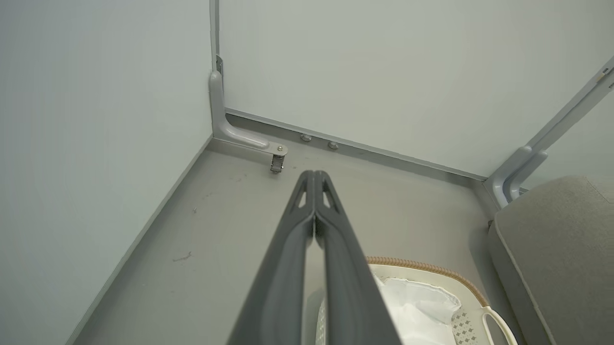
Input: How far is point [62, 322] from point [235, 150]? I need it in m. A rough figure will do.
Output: about 0.52 metres
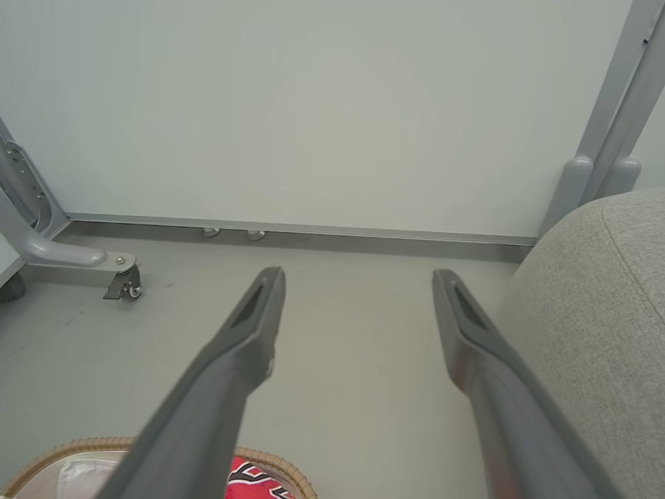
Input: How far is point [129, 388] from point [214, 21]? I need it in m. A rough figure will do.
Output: about 0.54 metres
